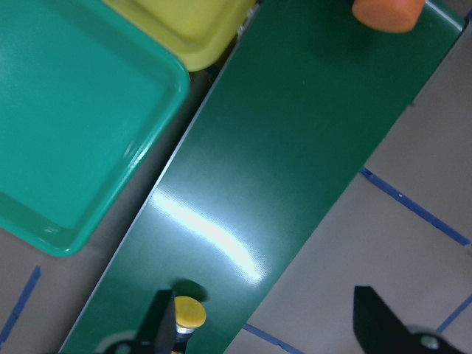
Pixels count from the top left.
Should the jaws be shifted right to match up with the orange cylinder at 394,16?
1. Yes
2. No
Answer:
1
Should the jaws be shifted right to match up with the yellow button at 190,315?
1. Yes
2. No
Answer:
2
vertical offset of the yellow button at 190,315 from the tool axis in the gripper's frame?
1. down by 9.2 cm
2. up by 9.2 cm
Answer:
1
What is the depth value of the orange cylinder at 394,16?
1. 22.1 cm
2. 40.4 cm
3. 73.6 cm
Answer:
1
